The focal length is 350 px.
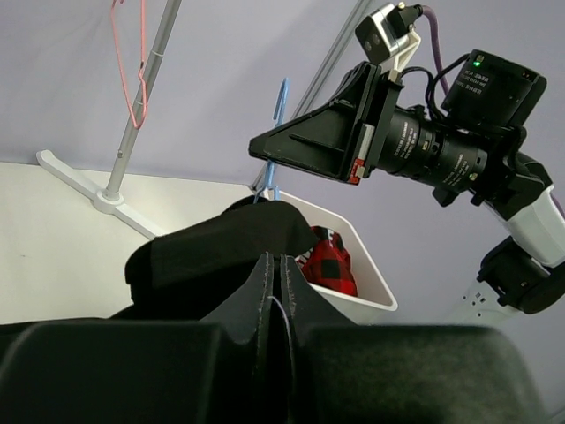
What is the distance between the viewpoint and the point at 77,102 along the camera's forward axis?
73.2 cm

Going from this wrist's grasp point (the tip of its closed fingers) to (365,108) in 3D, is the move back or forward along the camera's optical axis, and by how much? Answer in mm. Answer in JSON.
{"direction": "forward", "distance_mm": 136}

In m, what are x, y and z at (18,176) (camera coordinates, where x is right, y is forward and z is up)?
(-0.537, 0.687, 0.079)

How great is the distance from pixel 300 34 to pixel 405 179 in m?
0.50

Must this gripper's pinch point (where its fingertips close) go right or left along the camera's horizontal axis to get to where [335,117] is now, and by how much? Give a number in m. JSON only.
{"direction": "right", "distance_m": 0.045}

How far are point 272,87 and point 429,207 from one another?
0.56 metres

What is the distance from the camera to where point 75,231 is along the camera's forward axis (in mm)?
648

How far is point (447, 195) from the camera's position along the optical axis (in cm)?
34.3

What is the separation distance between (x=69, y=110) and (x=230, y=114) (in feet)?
1.36

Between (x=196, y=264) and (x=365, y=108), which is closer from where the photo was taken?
(x=196, y=264)

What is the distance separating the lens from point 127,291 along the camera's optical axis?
0.60 metres

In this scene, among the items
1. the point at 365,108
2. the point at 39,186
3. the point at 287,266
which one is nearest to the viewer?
the point at 287,266

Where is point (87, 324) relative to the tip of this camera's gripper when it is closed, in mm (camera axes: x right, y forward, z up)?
(-18, -115, 8)

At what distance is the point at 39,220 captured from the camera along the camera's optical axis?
2.050 ft

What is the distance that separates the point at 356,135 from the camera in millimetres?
283

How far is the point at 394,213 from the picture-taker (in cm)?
95.2

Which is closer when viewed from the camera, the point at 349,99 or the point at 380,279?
the point at 349,99

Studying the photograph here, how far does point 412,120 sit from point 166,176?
0.85m

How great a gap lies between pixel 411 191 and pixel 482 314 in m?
0.45

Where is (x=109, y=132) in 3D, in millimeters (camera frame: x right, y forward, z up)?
(-419, 819, 199)

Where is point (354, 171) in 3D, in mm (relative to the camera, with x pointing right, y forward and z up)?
(58, 284, 36)

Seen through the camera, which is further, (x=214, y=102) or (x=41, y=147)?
(x=214, y=102)

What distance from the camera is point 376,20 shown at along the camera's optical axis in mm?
287

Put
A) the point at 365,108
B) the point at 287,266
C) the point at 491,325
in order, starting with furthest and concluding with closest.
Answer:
1. the point at 491,325
2. the point at 365,108
3. the point at 287,266

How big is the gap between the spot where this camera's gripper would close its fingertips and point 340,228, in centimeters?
80.7

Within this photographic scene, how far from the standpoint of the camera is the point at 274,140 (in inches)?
11.50

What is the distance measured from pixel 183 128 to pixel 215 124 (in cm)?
9.9
